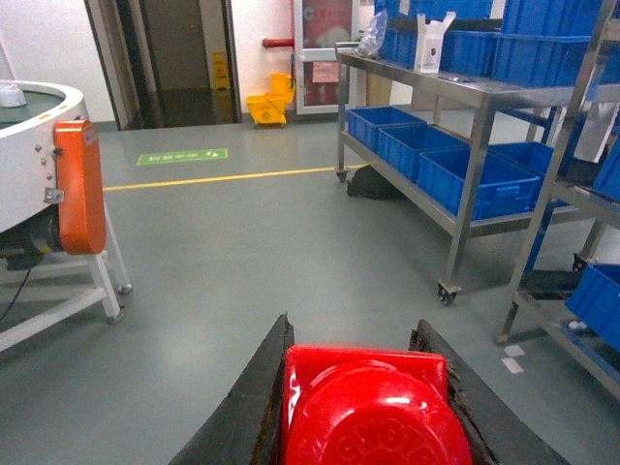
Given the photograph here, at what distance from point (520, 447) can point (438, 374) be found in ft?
0.057

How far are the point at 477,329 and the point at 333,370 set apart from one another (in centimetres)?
168.2

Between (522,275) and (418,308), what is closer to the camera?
(522,275)

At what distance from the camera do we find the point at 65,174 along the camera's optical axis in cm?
121.4

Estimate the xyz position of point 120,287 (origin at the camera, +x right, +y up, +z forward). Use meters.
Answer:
(-0.870, -0.200, 1.737)

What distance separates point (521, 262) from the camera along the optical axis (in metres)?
1.306

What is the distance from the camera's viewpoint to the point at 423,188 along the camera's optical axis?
1.812 m

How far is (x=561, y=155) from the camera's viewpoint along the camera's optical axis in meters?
1.101

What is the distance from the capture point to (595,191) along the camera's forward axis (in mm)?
1094

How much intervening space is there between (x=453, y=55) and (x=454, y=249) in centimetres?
91.1

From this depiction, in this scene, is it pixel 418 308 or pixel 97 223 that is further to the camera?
pixel 418 308

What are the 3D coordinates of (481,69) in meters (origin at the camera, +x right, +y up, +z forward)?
(0.710, 0.739, 1.637)

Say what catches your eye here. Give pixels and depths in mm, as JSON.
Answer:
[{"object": "glossy red block", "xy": [373, 407], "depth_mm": 61}]

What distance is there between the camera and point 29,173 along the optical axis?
1.115 meters

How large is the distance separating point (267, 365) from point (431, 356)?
0.033 m

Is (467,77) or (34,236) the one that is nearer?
(34,236)

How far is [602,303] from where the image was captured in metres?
1.168

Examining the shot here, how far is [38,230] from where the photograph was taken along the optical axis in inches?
47.61
